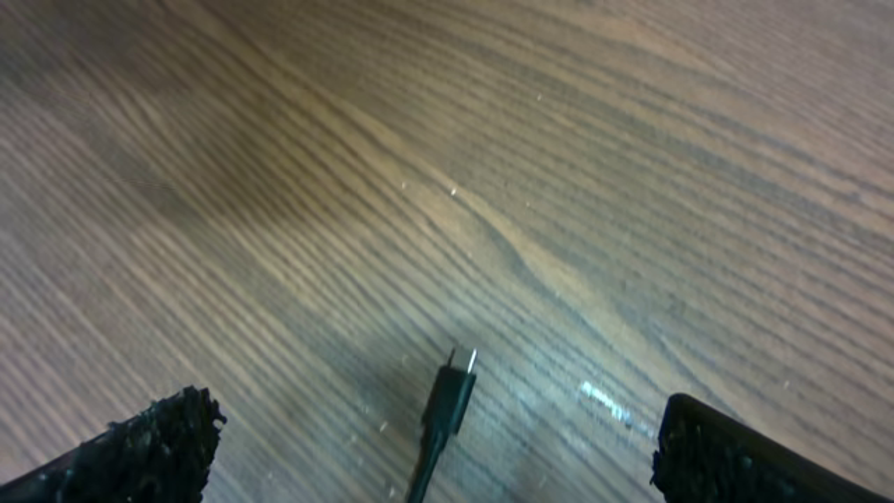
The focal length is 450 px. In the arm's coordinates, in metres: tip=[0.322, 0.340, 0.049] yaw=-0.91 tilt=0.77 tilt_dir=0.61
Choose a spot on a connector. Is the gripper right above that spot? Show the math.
Connector: pixel (454, 382)
Going straight down, the gripper lands at: (433, 414)
Error right in the picture ≈ 0.007 m
Error up in the picture ≈ 0.010 m
Picture right, in the arm's axes = (cos(yaw), sin(yaw)) = (cos(-0.91), sin(-0.91)) = (0.614, -0.790)
Picture up, in the arm's axes = (-sin(yaw), cos(yaw)) = (0.790, 0.614)
Move = error right · picture right + error up · picture up = 0.007 · (0.614, -0.790) + 0.010 · (0.790, 0.614) = (0.012, 0.001) m
Goal = tip + move = (0.322, 0.340) + (0.012, 0.001) = (0.334, 0.341) m
Length of the move = √(0.012² + 0.001²) = 0.012 m
Lined up (within 0.02 m)? 0.012 < 0.02, so yes
